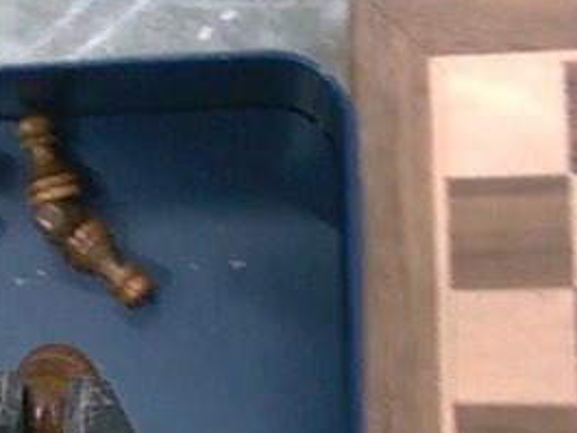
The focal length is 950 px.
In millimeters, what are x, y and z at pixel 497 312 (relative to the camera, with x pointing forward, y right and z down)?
(259, 52, 25)

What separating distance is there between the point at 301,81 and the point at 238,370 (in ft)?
0.283

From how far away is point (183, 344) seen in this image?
0.279m

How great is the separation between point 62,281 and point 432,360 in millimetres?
109

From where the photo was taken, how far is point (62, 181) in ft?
0.888

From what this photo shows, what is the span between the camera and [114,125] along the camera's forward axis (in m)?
0.288

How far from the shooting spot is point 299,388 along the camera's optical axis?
0.277m

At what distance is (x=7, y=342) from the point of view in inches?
10.93

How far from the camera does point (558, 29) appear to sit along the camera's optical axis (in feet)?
0.890

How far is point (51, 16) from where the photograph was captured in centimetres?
29.5

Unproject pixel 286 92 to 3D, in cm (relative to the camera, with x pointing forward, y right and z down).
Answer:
(26.7, -0.2, -3.4)

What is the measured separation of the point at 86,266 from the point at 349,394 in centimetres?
8.4

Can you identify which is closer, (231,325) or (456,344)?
(456,344)

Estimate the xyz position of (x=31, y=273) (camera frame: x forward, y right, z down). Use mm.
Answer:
(281, -79, 17)

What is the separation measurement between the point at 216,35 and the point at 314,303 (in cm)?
8.7

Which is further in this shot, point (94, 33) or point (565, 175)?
point (94, 33)

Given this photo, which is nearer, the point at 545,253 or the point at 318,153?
the point at 545,253

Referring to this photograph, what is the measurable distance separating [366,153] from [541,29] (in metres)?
0.055

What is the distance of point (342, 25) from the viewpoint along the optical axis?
0.296 meters

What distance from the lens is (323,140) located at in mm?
287

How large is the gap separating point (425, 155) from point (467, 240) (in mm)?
25
